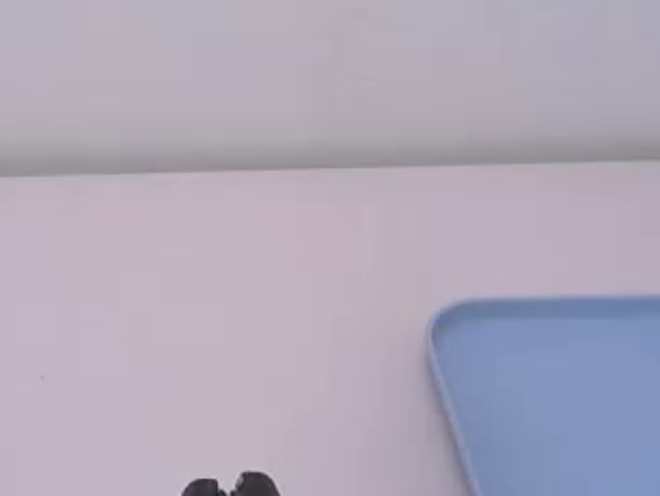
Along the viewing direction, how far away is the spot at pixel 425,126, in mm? 604
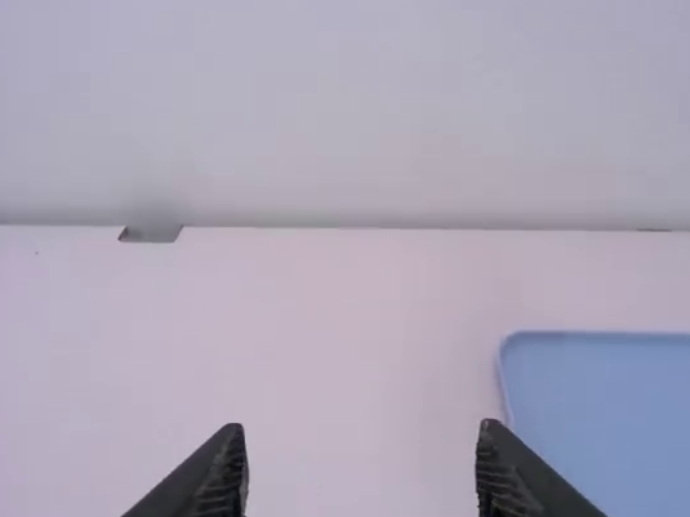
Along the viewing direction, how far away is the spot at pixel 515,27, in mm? 462
